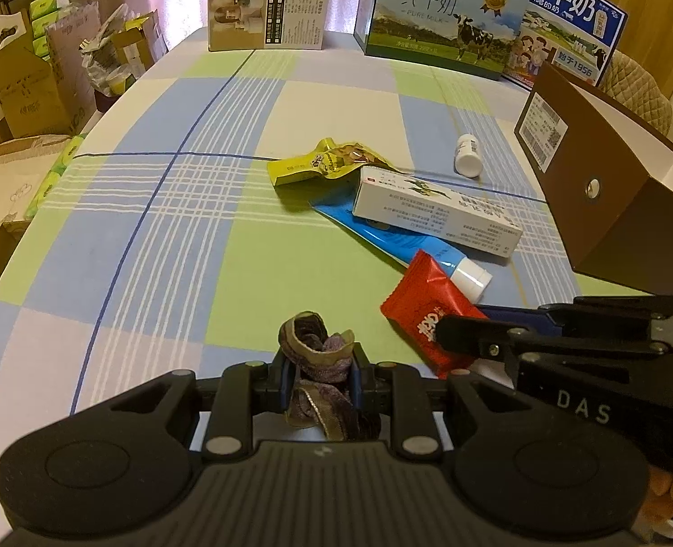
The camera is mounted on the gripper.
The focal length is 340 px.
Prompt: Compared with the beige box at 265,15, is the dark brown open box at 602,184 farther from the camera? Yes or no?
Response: no

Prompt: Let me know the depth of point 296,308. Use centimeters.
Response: 19.9

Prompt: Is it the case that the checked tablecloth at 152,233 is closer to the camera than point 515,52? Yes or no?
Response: yes

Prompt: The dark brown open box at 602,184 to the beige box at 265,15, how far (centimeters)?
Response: 48.9

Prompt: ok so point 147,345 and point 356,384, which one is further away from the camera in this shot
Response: point 147,345

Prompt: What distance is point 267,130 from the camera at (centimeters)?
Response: 30.3

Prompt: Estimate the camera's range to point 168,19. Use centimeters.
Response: 103.5

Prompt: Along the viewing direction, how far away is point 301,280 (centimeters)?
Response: 21.1

